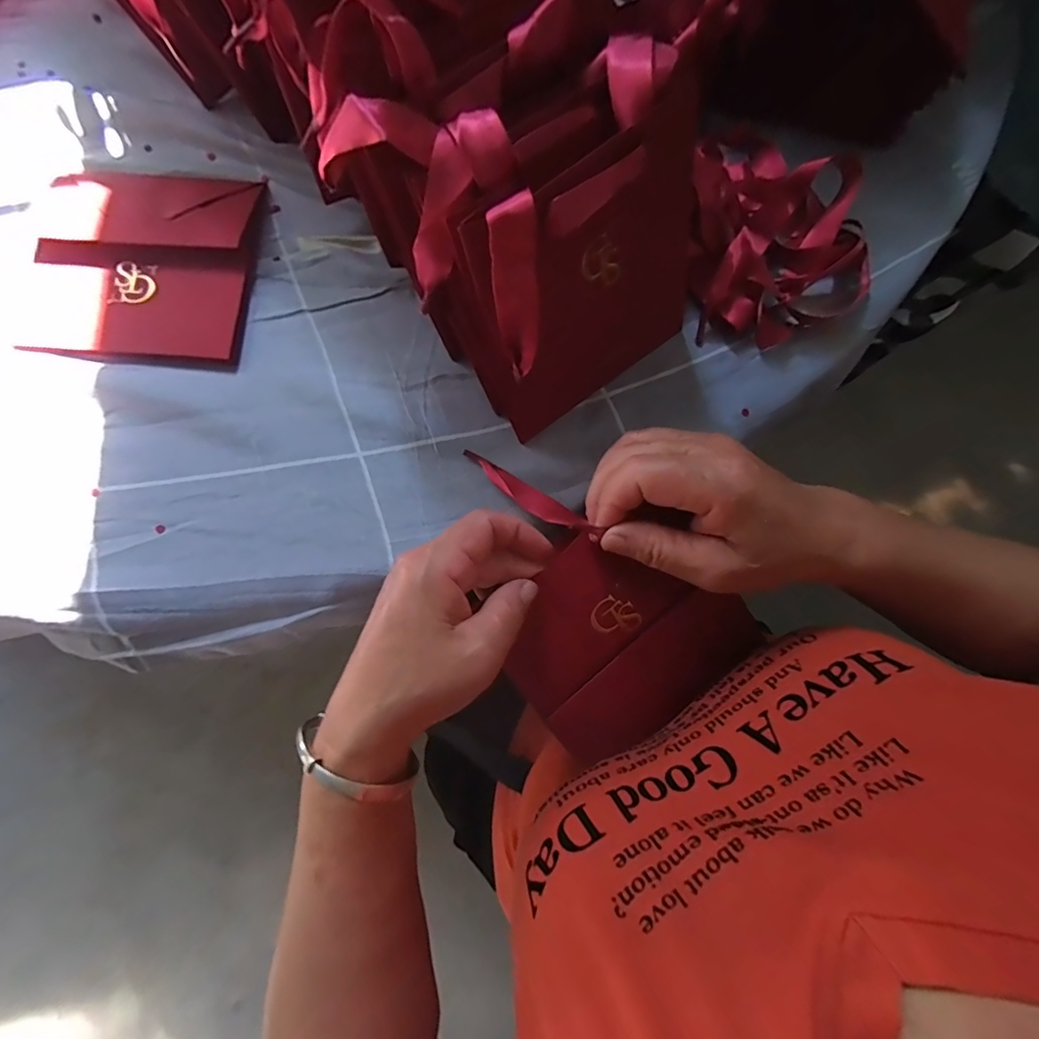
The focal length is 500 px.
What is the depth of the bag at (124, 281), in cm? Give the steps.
Edge pixels: (30, 268), (254, 268)
Real size ≈ 14.5 cm
Size in pixels = 254 - 30 = 224 px
Distance = focal length × real size / size in pixels = 500 × 14.5 / 224 = 32.4 cm
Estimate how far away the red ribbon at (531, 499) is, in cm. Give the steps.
Edge pixels: (464, 454), (599, 534)
Real size ≈ 9.6 cm
Size in pixels = √((599 - 464)² + (534 - 454)²) = 157 px
Distance = focal length × real size / size in pixels = 500 × 9.6 / 157 = 30.6 cm
